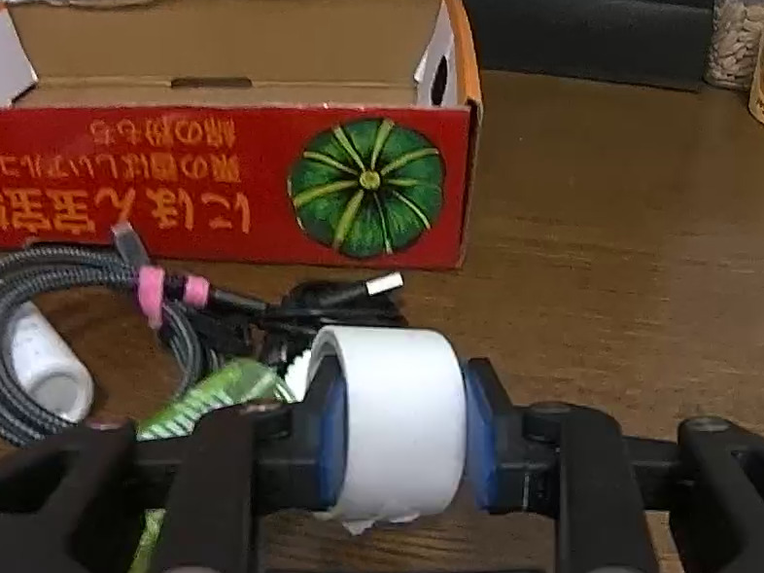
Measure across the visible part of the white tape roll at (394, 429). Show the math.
Physical size ≈ 3.5 cm
Opposite edges: (381, 328), (406, 522)
Size in the image = √((406 - 381)² + (522 - 328)²) = 196 px
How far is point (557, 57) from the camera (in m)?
0.536
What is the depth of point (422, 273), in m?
0.297
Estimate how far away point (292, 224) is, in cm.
28.7
